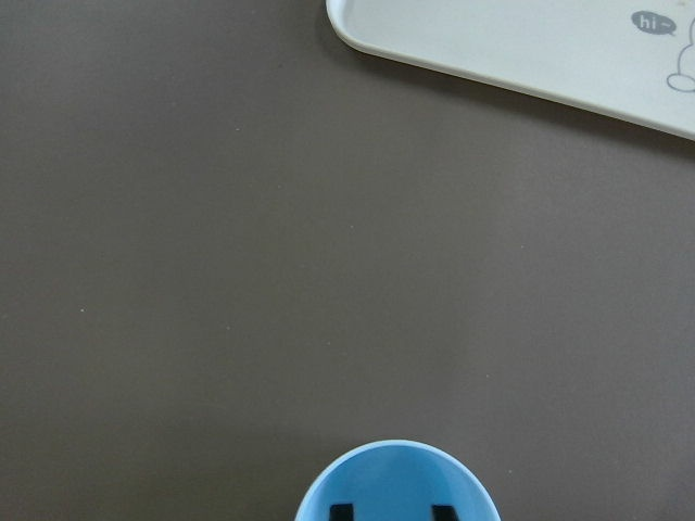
Question: More than 6 in between the camera and pixel 167,299?
Answer: Yes

Question: how far between pixel 668,441 and pixel 192,212
(in inches) Tell me briefly.
Answer: distance from pixel 668,441 to pixel 192,212 is roughly 11 in

Question: How far away from the viewer does pixel 241,402 sit? (in inches) Answer in a sentence.
Answer: Relative to the camera, pixel 241,402 sits at a depth of 11 in.

Question: How far off is pixel 167,299 from pixel 241,402? (in inches) Tell me briefly.
Answer: The distance of pixel 241,402 from pixel 167,299 is about 3 in.

Question: Need depth of pixel 637,154 from the camera. (in inches) Answer in a sentence.
Answer: In this image, the depth of pixel 637,154 is roughly 12 in.

Question: At what distance from the camera does pixel 114,37 appear? (in inches) Tell me briefly.
Answer: Judging by eye, pixel 114,37 is 13 in from the camera.

